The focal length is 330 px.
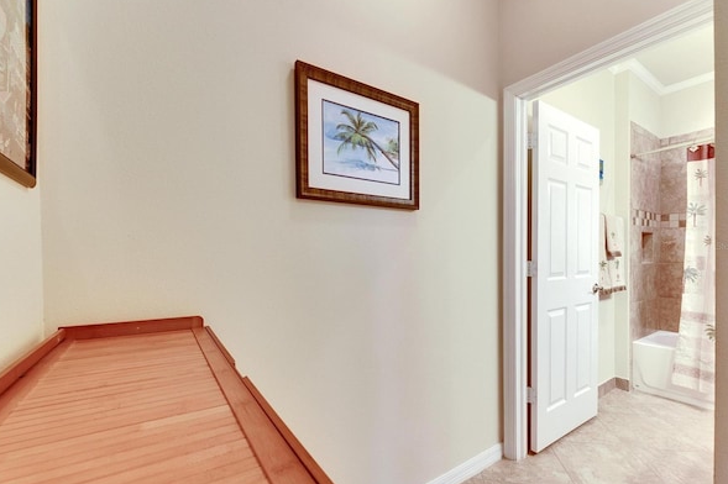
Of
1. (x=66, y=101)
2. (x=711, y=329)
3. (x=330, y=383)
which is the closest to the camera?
(x=66, y=101)

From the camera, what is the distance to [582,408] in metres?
2.21

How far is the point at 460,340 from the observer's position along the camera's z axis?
1.74 meters

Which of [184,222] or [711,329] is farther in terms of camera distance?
[711,329]

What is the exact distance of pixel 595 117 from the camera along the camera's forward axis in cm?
271

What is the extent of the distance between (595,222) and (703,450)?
1.50 m

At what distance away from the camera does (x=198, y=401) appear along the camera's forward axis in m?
0.51

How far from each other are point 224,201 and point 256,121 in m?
0.31

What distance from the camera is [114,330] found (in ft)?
2.89

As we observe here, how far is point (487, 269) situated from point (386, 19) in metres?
1.38

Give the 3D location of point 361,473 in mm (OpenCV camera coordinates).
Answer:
(-11, 980, 1362)

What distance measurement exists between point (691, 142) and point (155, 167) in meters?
4.23

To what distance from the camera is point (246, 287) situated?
3.72 ft

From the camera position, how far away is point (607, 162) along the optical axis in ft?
9.30

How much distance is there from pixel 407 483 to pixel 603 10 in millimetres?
2415

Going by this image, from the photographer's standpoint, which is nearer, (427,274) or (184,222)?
(184,222)

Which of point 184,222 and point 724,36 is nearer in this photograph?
point 724,36

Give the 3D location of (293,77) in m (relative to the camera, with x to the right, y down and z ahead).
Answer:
(-0.27, -0.62, 1.23)

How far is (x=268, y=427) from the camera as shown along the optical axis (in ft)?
1.41

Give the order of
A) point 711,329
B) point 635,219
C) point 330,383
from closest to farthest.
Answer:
point 330,383, point 711,329, point 635,219

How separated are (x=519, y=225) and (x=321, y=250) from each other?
122cm

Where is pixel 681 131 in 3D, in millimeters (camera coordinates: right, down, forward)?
(3098, -1078, 3181)

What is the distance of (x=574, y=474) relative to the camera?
173 cm
